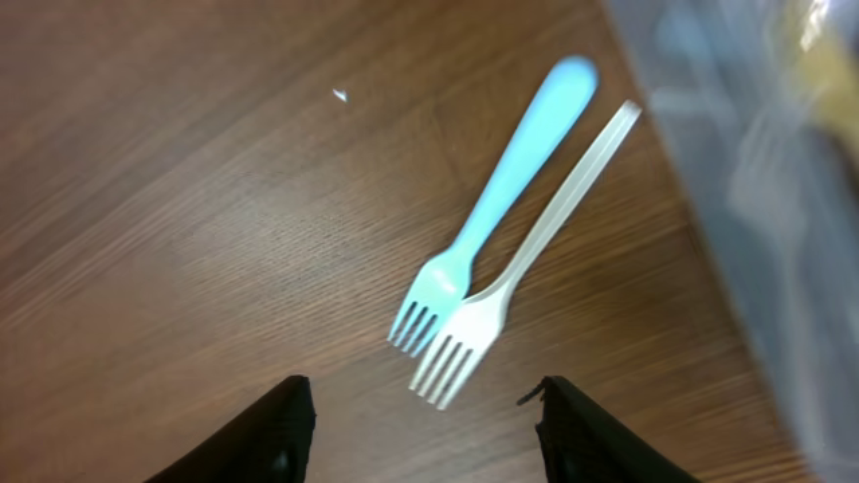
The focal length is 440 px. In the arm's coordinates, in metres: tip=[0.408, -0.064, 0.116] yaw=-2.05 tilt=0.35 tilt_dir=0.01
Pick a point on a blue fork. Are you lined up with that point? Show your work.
Blue fork: at (439, 286)
Going straight down, the gripper lands at: (468, 273)
Offset right in the picture ~ -0.014 m
Offset up in the picture ~ -0.007 m
Picture right, in the arm's axes = (cos(yaw), sin(yaw)) = (cos(-2.05), sin(-2.05)) = (-0.461, -0.887)
Picture up, in the arm's axes = (-sin(yaw), cos(yaw)) = (0.887, -0.461)
Move = offset right * picture right + offset up * picture up = -0.014 * (-0.461, -0.887) + (-0.007) * (0.887, -0.461) = (0.000, 0.016) m
Goal = tip + move = (0.408, -0.064) + (0.000, 0.016) = (0.408, -0.048) m
Distance to move = sqrt(0.000**2 + 0.016**2) = 0.016 m
Lined up (within 0.02 m)? 0.016 < 0.02, so yes
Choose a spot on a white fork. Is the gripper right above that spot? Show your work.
White fork: at (470, 333)
Going straight down, the gripper lands at: (468, 273)
Offset right in the picture ~ 0.002 m
Offset up in the picture ~ -0.032 m
Picture right, in the arm's axes = (cos(yaw), sin(yaw)) = (cos(-2.05), sin(-2.05)) = (-0.461, -0.887)
Picture up, in the arm's axes = (-sin(yaw), cos(yaw)) = (0.887, -0.461)
Move = offset right * picture right + offset up * picture up = 0.002 * (-0.461, -0.887) + (-0.032) * (0.887, -0.461) = (-0.029, 0.013) m
Goal = tip + move = (0.408, -0.064) + (-0.029, 0.013) = (0.379, -0.051) m
Distance to move = sqrt((-0.029)**2 + 0.013**2) = 0.032 m
Lined up (within 0.02 m)? 0.032 >= 0.02, so no
